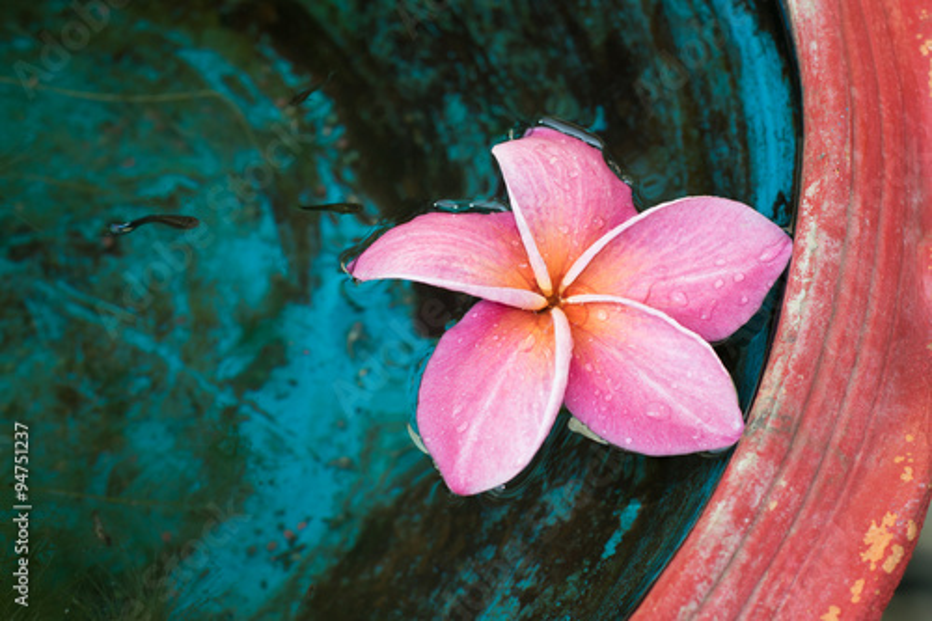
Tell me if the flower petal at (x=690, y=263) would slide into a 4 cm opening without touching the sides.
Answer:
Yes.
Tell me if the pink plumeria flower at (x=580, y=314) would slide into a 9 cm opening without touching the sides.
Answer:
Yes.
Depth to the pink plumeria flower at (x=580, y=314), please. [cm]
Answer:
Approx. 15.1 cm.
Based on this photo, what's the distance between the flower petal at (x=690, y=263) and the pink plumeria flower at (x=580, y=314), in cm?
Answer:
Approx. 2.1 cm.
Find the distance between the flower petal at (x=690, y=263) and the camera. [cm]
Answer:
Approx. 15.0 cm.
